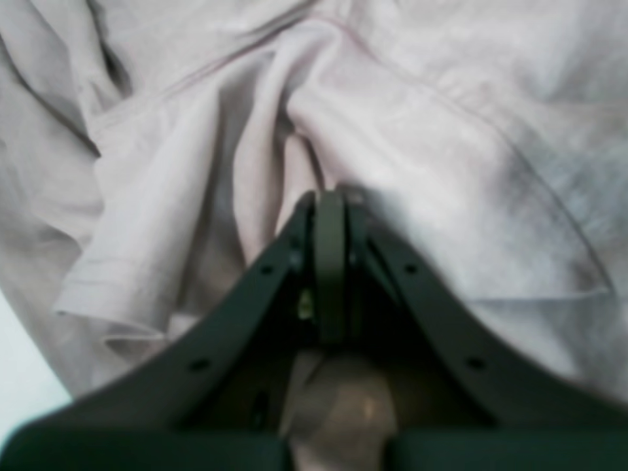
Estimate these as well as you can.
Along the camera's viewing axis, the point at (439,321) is 0.066 meters out.
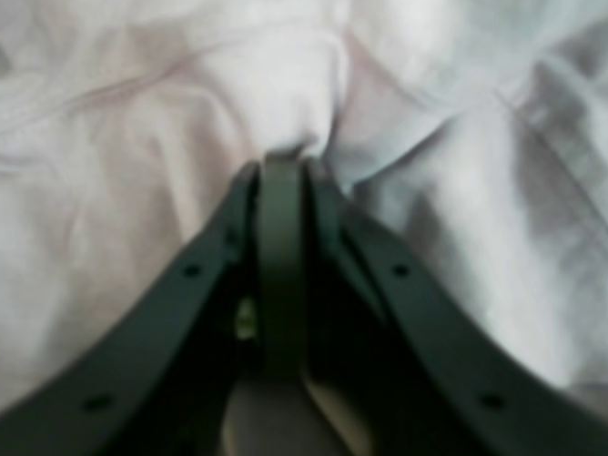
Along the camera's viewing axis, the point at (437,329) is 0.070 meters out.
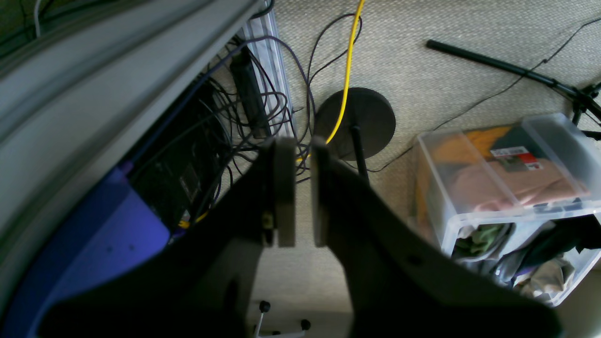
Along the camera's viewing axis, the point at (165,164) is 0.495 meters out.
